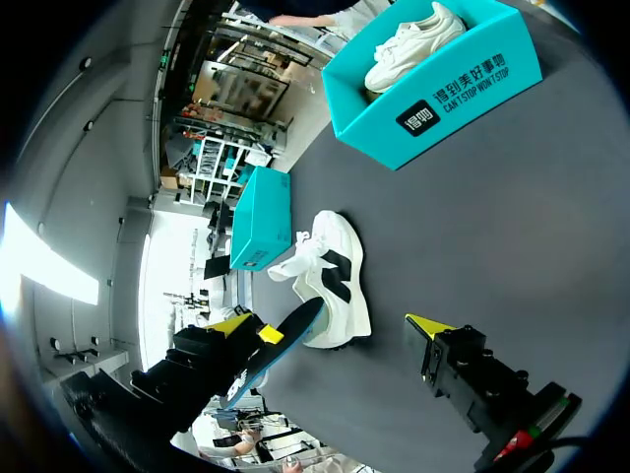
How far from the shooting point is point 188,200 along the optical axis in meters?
4.127

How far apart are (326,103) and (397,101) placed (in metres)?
2.679

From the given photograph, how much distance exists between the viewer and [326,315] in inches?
13.84

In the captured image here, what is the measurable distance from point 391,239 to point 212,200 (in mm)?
5093

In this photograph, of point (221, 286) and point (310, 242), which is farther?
point (221, 286)

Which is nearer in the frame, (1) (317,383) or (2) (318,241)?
(2) (318,241)

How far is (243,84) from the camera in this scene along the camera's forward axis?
3.728 m

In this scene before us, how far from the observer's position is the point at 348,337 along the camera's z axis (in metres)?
0.340

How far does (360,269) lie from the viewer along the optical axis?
1.340 feet

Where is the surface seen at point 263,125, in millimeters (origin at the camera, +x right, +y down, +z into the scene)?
(-1178, -2055, 3082)

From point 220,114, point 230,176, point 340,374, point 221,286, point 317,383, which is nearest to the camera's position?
point 340,374

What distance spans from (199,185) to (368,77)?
485.2 cm

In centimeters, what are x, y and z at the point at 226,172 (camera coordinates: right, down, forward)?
(-205.2, -138.3, 357.3)

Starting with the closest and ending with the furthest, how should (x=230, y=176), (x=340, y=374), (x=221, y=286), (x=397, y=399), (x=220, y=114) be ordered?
(x=397, y=399) < (x=340, y=374) < (x=221, y=286) < (x=220, y=114) < (x=230, y=176)

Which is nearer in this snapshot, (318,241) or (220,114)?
(318,241)

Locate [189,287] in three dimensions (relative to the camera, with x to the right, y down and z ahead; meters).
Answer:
(-2.972, 0.937, 3.562)

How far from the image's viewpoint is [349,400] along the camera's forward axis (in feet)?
1.203

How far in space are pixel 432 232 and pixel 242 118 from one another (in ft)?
12.232

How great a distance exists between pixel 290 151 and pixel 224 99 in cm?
323.2

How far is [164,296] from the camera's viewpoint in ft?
4.316

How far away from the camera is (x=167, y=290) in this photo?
328.0cm

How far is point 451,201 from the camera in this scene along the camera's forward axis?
0.269m

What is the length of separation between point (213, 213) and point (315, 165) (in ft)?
12.685
